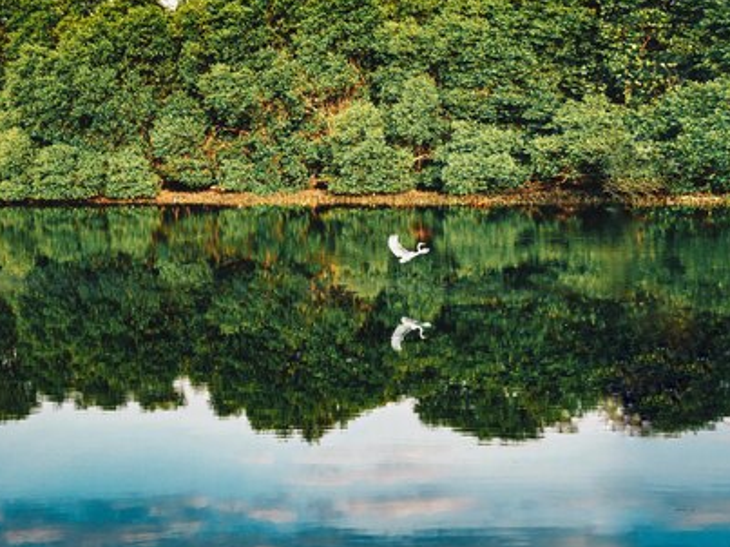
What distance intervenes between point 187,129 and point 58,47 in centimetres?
809

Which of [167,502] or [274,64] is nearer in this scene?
[167,502]

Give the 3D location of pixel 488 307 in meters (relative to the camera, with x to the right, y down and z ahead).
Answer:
(2.53, 0.69, 25.73)

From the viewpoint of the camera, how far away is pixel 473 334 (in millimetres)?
22878

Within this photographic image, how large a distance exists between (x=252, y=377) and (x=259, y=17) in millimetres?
39900

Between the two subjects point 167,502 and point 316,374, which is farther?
point 316,374

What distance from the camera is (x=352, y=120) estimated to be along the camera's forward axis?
53302 mm

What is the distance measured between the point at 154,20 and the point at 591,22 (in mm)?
20037

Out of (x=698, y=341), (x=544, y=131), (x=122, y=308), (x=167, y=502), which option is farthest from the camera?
(x=544, y=131)

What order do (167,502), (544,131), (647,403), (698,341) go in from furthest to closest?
(544,131) > (698,341) > (647,403) > (167,502)

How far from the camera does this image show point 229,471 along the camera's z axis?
14934mm

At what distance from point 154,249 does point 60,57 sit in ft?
77.7

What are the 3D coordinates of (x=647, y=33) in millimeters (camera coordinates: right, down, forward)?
(12234, -10394, 53968)

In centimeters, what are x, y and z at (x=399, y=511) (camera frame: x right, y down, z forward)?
(37, 253, 1337)

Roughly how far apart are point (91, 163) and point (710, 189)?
2687cm

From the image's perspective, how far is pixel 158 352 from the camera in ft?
72.5

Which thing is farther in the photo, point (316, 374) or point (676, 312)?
point (676, 312)

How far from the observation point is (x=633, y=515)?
13.0 m

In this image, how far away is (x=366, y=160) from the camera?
174 feet

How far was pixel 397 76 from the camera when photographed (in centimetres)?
5496

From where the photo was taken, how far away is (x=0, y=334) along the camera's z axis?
24.1 meters

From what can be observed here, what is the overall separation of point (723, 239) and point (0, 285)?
19972 millimetres

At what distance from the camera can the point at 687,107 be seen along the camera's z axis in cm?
5001
